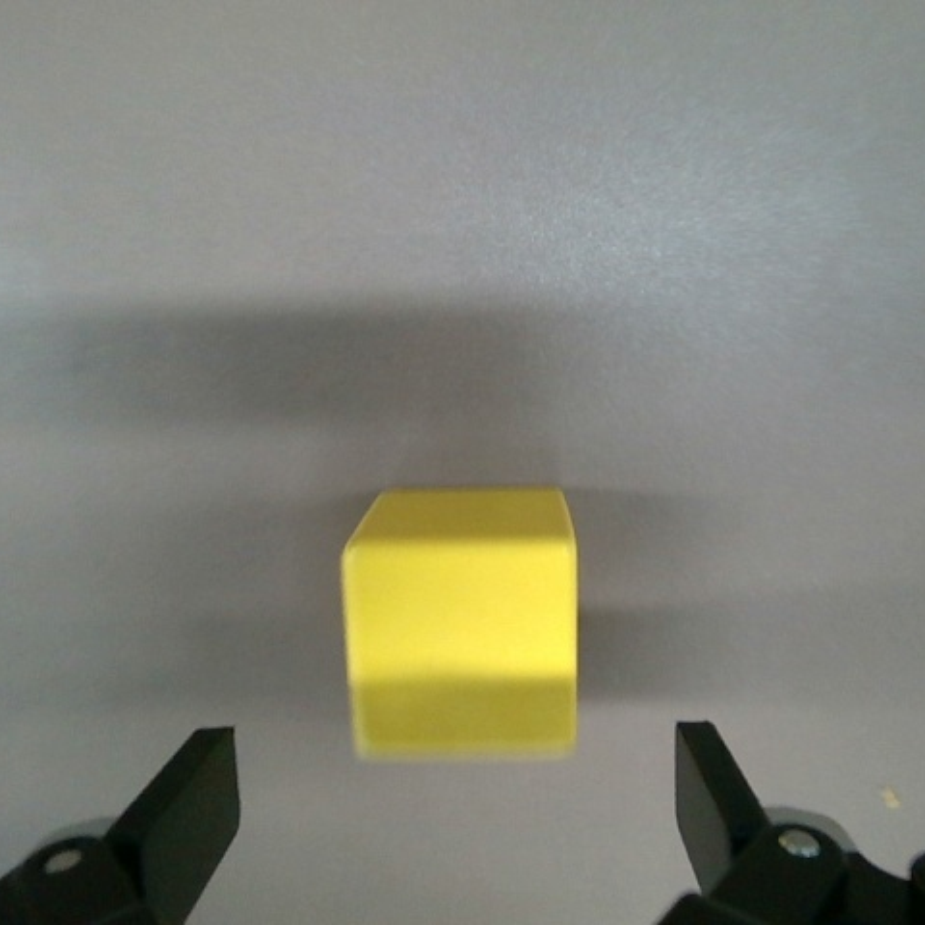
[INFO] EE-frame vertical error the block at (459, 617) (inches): up 1.2
